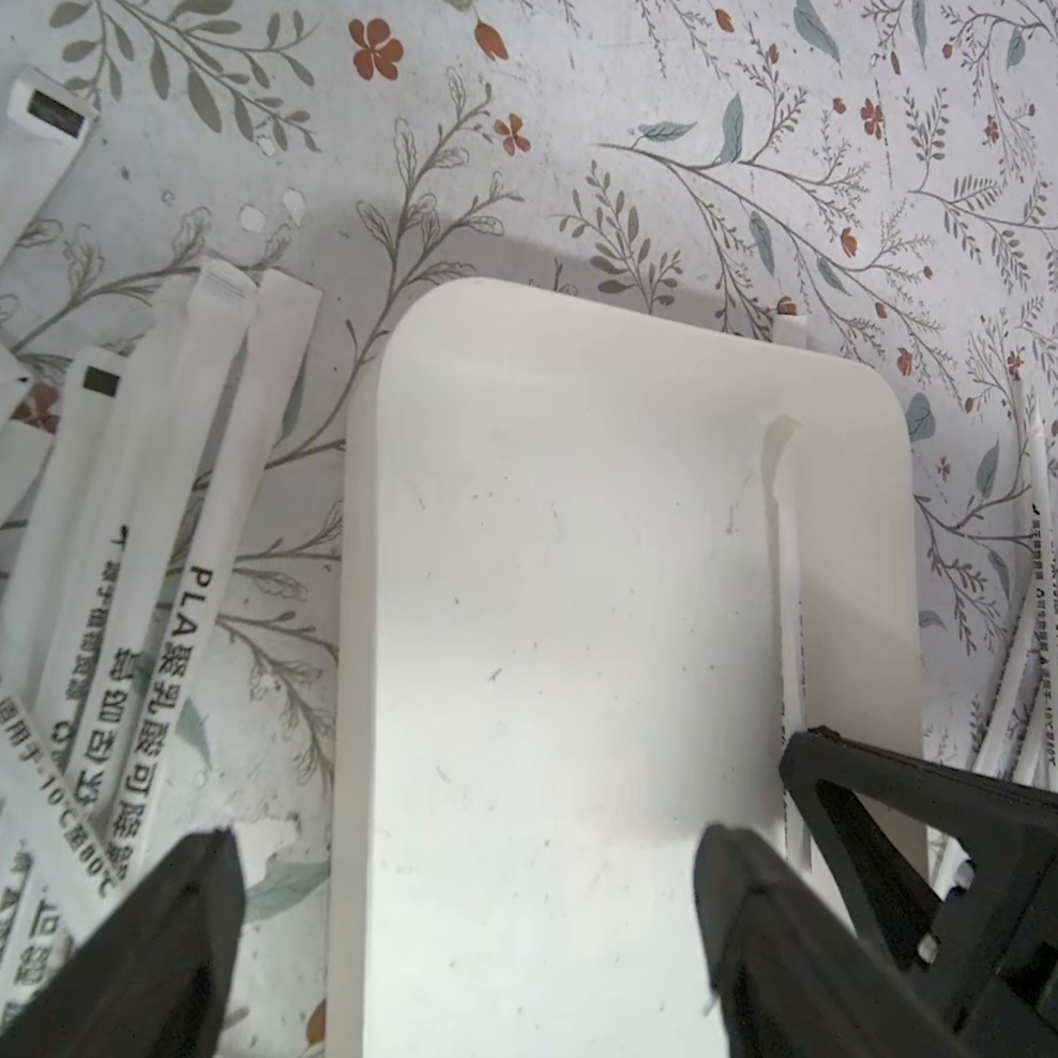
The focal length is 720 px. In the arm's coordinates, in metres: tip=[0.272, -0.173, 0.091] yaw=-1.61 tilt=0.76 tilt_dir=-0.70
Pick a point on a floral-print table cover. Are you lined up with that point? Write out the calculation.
Floral-print table cover: pixel (812, 77)
Going straight down, the gripper lands at: (310, 731)
Error right in the picture ≈ 0.203 m
Error up in the picture ≈ 0.217 m
Picture right, in the arm's axes = (cos(yaw), sin(yaw)) = (cos(-1.61), sin(-1.61)) = (-0.039, -0.999)
Picture up, in the arm's axes = (-sin(yaw), cos(yaw)) = (0.999, -0.039)
Move = error right · picture right + error up · picture up = 0.203 · (-0.039, -0.999) + 0.217 · (0.999, -0.039) = (0.209, -0.211) m
Target = tip + move = (0.272, -0.173) + (0.209, -0.211) = (0.481, -0.384) m
Distance to move = √(0.209² + (-0.211)²) = 0.297 m
Lined up (within 0.02 m)? 0.297 ≥ 0.02, so no
